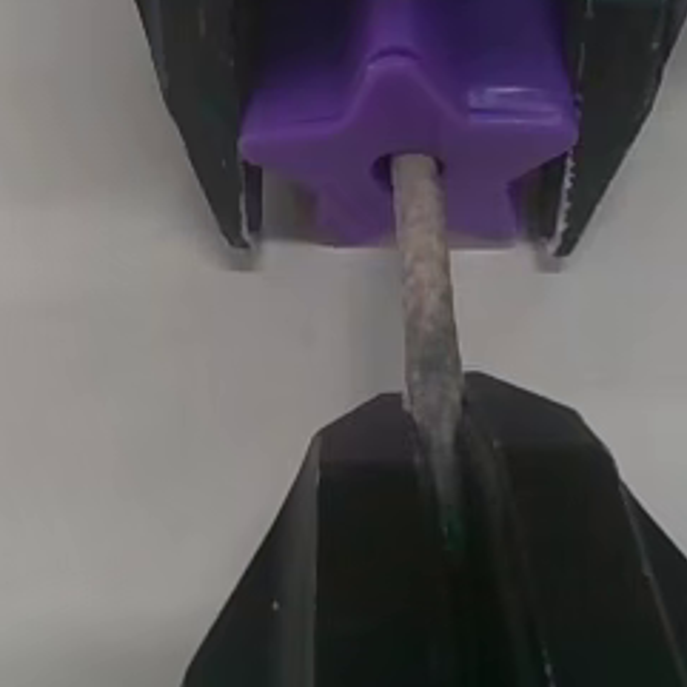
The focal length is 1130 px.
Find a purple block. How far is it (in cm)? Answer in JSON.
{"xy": [411, 15], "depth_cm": 10.3}
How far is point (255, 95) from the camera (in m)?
0.11
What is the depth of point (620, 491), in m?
0.07
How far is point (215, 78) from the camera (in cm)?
10.3
